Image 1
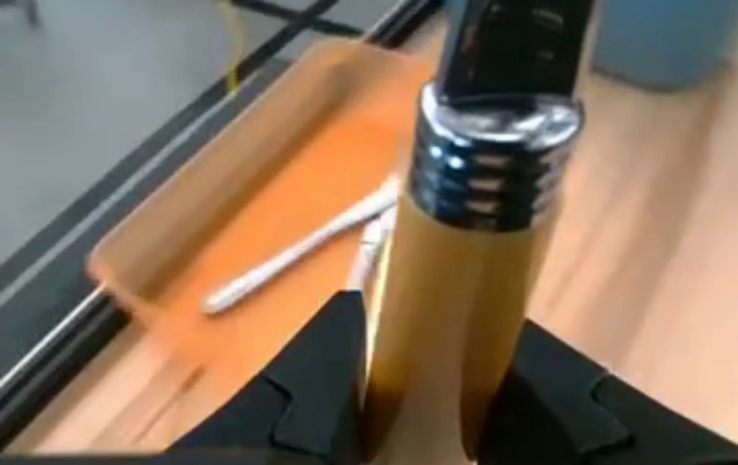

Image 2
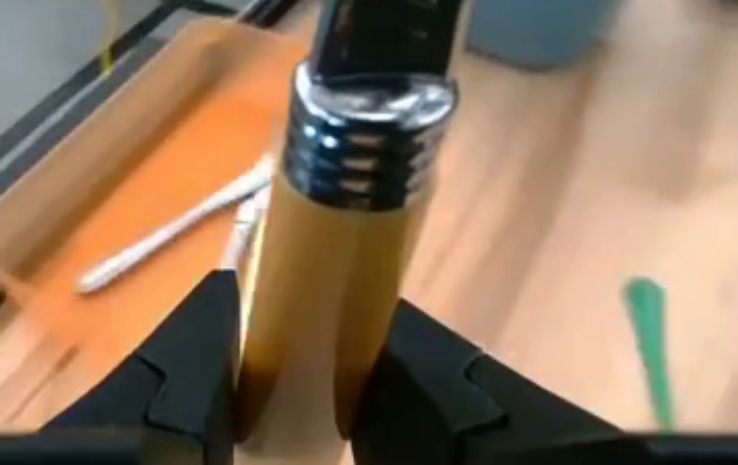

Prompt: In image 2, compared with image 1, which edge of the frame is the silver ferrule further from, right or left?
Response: right

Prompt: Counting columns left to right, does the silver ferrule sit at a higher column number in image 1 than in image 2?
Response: yes

